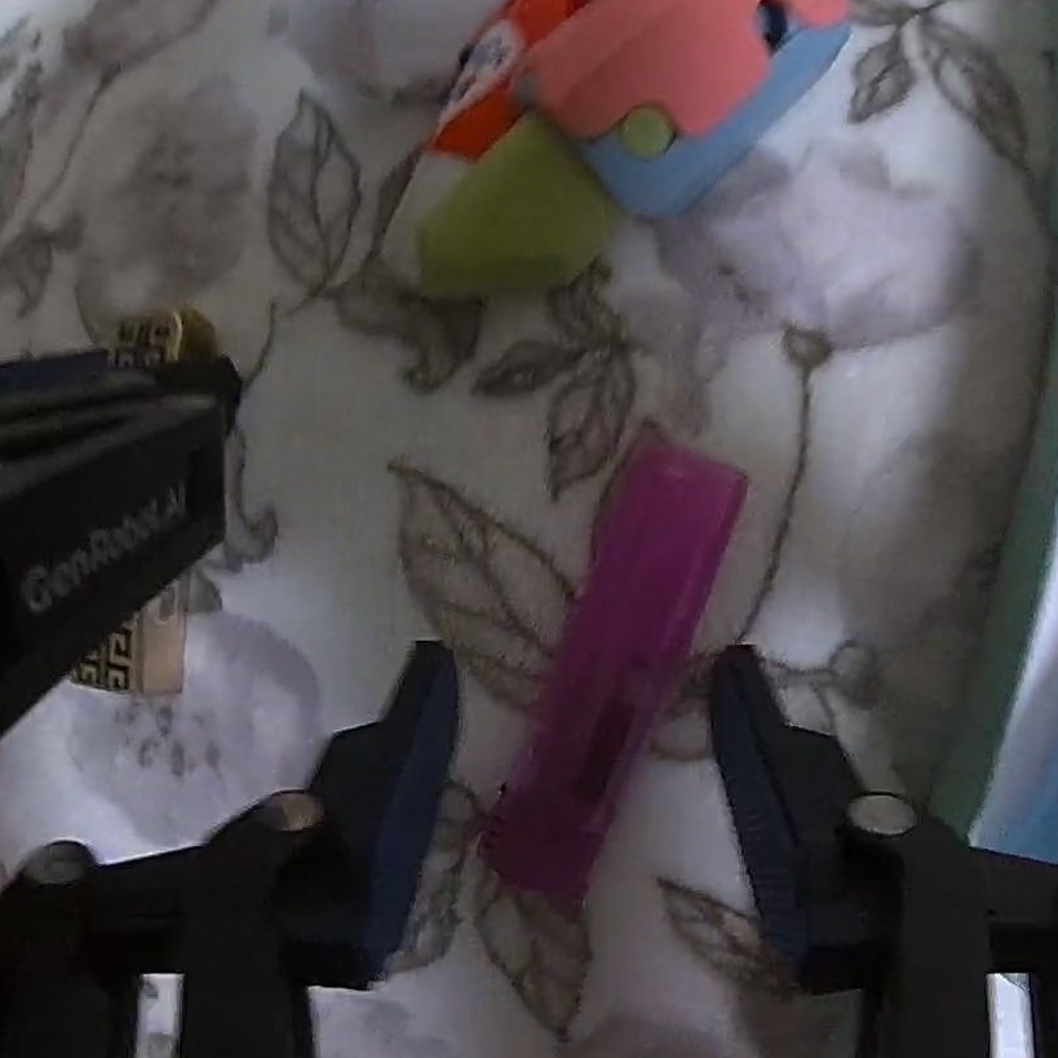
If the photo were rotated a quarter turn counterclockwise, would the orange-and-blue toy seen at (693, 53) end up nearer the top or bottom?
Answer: Top
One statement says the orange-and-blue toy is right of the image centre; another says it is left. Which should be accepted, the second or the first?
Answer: The first
